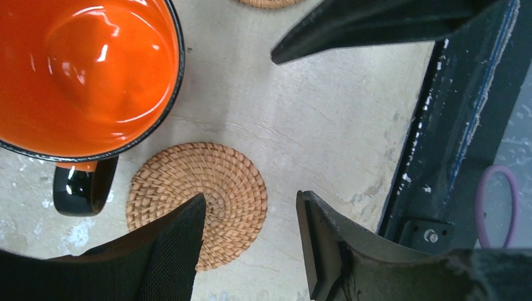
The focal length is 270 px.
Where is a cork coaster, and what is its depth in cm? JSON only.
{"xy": [192, 168], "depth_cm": 20.0}
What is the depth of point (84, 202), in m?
0.122
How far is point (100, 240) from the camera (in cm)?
19.7
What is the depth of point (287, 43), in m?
0.115
